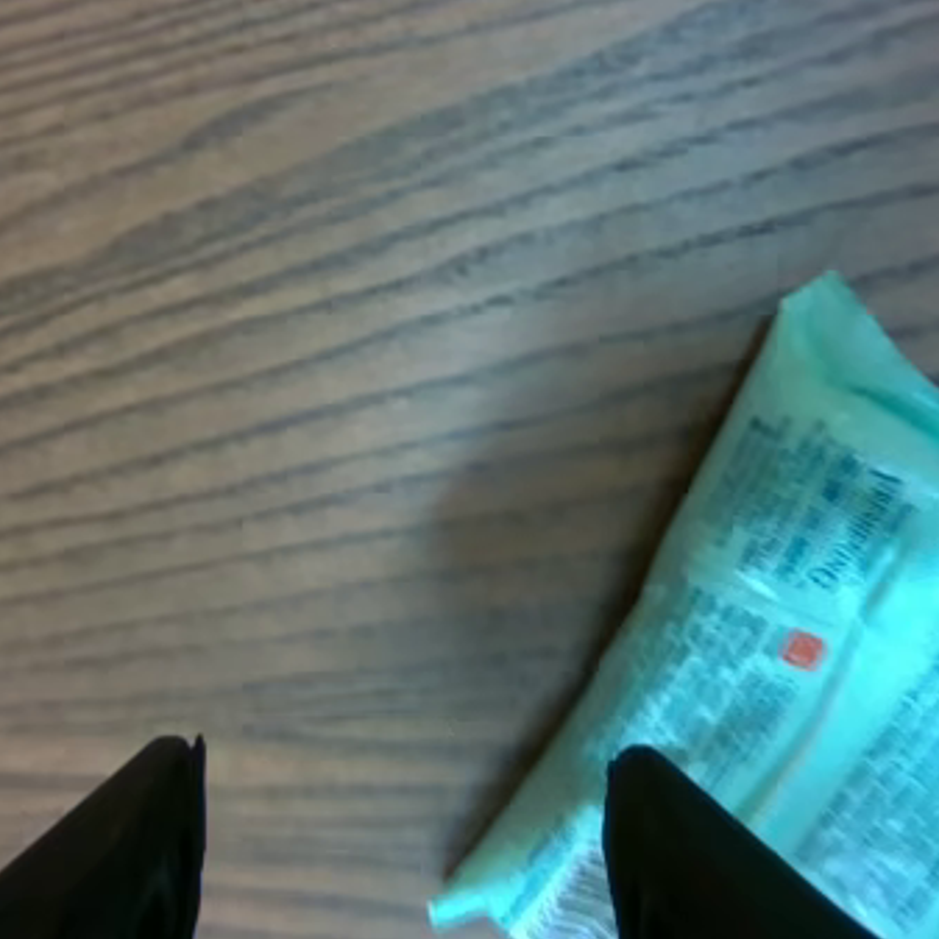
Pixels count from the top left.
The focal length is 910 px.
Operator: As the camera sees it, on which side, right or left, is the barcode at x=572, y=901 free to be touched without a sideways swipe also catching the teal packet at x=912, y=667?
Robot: Left
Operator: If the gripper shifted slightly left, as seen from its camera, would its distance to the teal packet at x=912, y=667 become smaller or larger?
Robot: Larger
